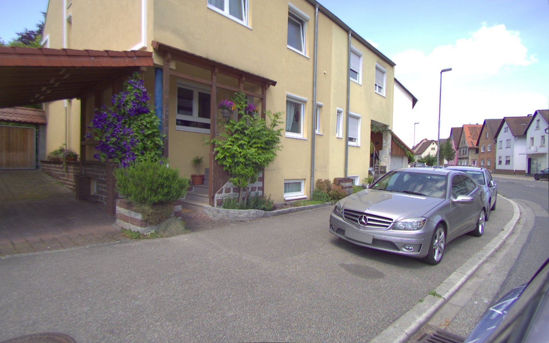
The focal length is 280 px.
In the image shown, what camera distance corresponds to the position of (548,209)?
405 inches

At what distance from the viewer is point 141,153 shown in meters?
5.56

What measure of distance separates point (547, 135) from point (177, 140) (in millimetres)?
49195

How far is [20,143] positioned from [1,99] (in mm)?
7011

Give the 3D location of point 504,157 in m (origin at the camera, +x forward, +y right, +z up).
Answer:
(50.38, 41.48, 1.91)

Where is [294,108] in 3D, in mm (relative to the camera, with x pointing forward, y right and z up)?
(10521, 887, 2143)

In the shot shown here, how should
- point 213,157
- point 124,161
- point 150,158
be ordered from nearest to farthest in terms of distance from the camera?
point 124,161 < point 150,158 < point 213,157

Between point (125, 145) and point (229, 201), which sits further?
point (229, 201)

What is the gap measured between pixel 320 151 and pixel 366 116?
13.9ft

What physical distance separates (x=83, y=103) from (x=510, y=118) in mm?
61153

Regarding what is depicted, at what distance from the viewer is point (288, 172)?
9180 mm

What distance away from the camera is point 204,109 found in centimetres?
1021

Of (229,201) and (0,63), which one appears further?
(229,201)

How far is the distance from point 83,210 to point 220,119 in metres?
3.98

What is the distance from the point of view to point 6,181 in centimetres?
985

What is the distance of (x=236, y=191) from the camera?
726 cm

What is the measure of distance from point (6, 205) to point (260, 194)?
20.9ft

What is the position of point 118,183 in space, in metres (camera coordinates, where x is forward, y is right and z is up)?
(4.92, -2.64, -0.26)

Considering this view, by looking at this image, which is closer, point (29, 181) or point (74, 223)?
point (74, 223)

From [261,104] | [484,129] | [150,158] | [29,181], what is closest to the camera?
[150,158]

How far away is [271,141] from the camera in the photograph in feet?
24.7

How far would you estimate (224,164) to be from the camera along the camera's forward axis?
274 inches

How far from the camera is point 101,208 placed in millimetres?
7283
